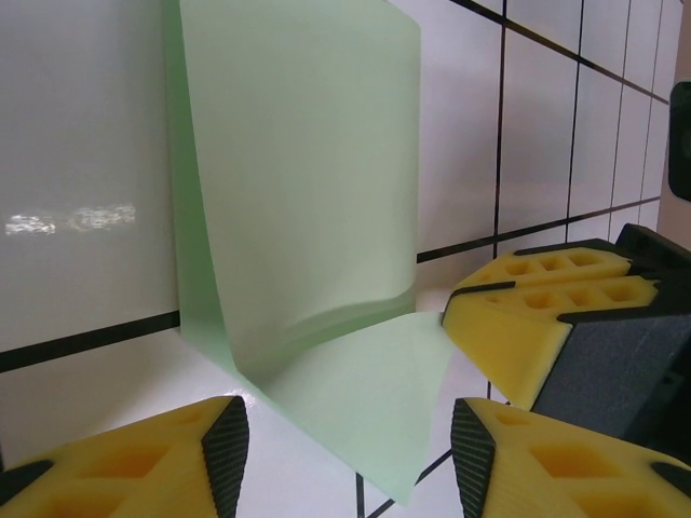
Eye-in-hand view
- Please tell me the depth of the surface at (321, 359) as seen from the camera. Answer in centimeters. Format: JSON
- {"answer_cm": 13.8}
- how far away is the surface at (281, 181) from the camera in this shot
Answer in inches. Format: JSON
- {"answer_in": 4.7}
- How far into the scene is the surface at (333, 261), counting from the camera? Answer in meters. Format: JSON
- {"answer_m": 0.136}
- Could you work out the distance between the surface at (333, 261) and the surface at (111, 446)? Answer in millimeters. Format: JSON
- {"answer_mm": 82}
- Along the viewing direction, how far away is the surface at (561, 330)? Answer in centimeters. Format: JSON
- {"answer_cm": 12.4}
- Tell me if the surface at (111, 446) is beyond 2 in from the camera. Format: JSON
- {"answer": true}
